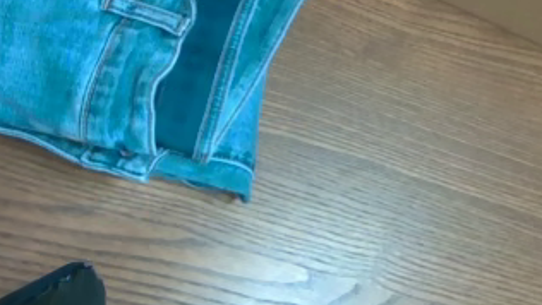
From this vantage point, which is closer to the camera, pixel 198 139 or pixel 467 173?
pixel 198 139

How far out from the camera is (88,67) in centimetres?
32.3

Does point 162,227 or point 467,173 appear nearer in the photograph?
point 162,227

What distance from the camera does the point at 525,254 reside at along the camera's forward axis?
0.440m

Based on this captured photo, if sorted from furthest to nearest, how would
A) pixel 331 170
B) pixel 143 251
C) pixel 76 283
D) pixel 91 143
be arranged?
pixel 331 170, pixel 143 251, pixel 91 143, pixel 76 283

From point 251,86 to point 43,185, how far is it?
0.141 metres

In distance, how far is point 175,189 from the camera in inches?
15.47

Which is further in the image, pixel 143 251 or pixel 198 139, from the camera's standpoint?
pixel 143 251

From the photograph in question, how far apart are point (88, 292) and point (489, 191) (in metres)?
0.405

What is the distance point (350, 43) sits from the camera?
1.463 ft

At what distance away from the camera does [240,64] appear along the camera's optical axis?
1.202ft

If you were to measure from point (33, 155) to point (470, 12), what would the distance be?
35.6 centimetres

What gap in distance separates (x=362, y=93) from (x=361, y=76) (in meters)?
0.014

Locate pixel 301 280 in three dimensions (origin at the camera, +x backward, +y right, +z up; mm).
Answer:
(-398, 22, -88)

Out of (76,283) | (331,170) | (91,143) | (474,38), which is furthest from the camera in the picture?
(474,38)

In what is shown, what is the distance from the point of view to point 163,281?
0.380 meters

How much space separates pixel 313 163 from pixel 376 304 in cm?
11.1

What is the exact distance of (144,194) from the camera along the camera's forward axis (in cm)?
38.8

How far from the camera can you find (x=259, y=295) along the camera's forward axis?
1.280 ft

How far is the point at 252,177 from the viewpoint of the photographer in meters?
0.372

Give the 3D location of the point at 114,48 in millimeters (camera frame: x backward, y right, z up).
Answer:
(-325, -86, 58)

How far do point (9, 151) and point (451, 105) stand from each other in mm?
323

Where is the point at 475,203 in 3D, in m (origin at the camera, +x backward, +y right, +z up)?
(-0.441, 0.167, -0.042)
